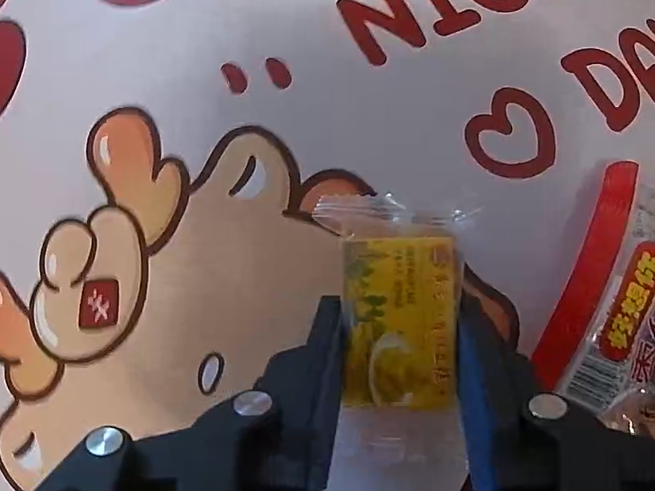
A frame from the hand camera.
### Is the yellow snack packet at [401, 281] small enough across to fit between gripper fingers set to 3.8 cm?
Yes.

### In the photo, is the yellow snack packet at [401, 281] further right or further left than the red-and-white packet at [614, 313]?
left

